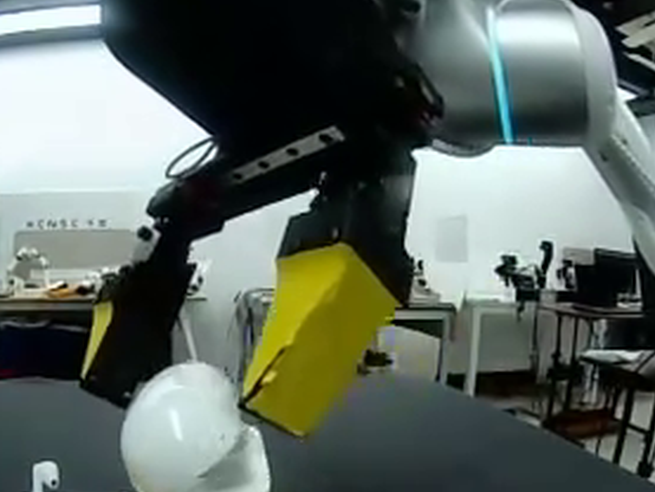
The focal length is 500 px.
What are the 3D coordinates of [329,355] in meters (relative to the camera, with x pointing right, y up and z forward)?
(0.001, -0.023, 0.105)

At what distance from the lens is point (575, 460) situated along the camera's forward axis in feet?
1.339

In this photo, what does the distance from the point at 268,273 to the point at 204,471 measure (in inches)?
119.19

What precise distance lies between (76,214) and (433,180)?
237.4 centimetres

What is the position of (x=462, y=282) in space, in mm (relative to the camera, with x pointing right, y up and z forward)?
(830, -203, 2982)

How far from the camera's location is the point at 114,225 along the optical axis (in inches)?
112.84

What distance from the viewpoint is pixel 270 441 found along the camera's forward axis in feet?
1.466

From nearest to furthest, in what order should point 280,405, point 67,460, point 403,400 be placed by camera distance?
point 280,405
point 67,460
point 403,400

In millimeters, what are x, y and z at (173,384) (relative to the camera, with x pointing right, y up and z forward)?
(-31, -28, 94)

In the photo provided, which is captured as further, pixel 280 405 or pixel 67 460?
pixel 67 460

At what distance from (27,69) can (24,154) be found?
2.071 feet

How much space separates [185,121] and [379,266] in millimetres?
3174

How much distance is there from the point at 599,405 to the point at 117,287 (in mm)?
3530

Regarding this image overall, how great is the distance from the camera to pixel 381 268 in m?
0.111

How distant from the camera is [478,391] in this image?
3.582m

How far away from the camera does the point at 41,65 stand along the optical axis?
2.818 metres

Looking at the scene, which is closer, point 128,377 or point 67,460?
point 128,377

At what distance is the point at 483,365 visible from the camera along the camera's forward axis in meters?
3.593

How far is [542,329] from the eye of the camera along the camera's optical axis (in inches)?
142.65

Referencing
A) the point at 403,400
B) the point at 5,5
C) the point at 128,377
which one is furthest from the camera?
the point at 5,5

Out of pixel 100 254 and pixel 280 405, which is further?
pixel 100 254

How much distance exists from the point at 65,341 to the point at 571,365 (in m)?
2.699

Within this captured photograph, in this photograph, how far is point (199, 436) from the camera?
0.088 m
